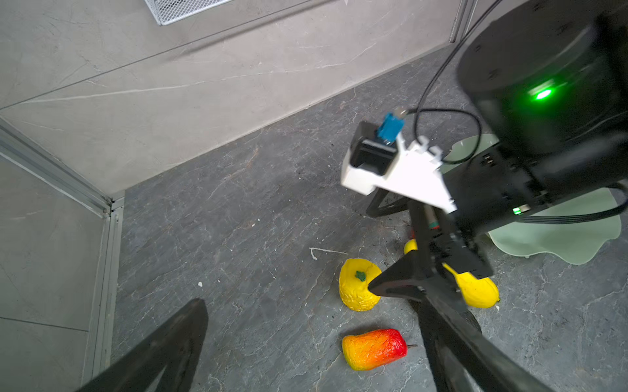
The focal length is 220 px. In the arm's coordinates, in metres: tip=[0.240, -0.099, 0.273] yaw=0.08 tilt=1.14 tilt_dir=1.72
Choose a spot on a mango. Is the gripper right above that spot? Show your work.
Mango: pixel (374, 348)
Going straight down, the gripper lands at: (342, 355)
Gap right in the image ≈ 0.041 m
Gap up in the image ≈ 0.005 m
Image right, in the arm's axes = (cos(yaw), sin(yaw)) = (cos(0.08), sin(0.08)) = (0.997, 0.080)
Image up, in the arm's axes = (-sin(yaw), cos(yaw)) = (-0.080, 0.997)
Move = gap right × image right + gap up × image up = 0.041 × (0.997, 0.080) + 0.005 × (-0.080, 0.997) = (0.040, 0.008) m
Target = tip + move = (0.240, -0.099) + (0.040, 0.008) = (0.280, -0.091) m
Length of the move = √(0.040² + 0.008²) = 0.041 m
Lined up (within 0.02 m)? 0.041 ≥ 0.02, so no
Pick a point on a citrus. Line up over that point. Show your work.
Citrus: pixel (357, 288)
Going straight down, the gripper lands at: (342, 355)
Gap right in the image ≈ 0.027 m
Gap up in the image ≈ 0.065 m
Image right, in the arm's axes = (cos(yaw), sin(yaw)) = (cos(0.08), sin(0.08)) = (0.997, 0.080)
Image up, in the arm's axes = (-sin(yaw), cos(yaw)) = (-0.080, 0.997)
Move = gap right × image right + gap up × image up = 0.027 × (0.997, 0.080) + 0.065 × (-0.080, 0.997) = (0.022, 0.067) m
Target = tip + move = (0.240, -0.099) + (0.022, 0.067) = (0.262, -0.032) m
Length of the move = √(0.022² + 0.067²) = 0.071 m
Lined up before the move (within 0.02 m)? 0.071 ≥ 0.02, so no
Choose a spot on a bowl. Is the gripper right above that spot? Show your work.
Bowl: pixel (560, 237)
Going straight down, the gripper lands at: (342, 355)
Gap right in the image ≈ 0.343 m
Gap up in the image ≈ 0.130 m
Image right, in the arm's axes = (cos(yaw), sin(yaw)) = (cos(0.08), sin(0.08)) = (0.997, 0.080)
Image up, in the arm's axes = (-sin(yaw), cos(yaw)) = (-0.080, 0.997)
Move = gap right × image right + gap up × image up = 0.343 × (0.997, 0.080) + 0.130 × (-0.080, 0.997) = (0.332, 0.157) m
Target = tip + move = (0.240, -0.099) + (0.332, 0.157) = (0.572, 0.058) m
Length of the move = √(0.332² + 0.157²) = 0.367 m
Lined up (within 0.02 m)? 0.367 ≥ 0.02, so no
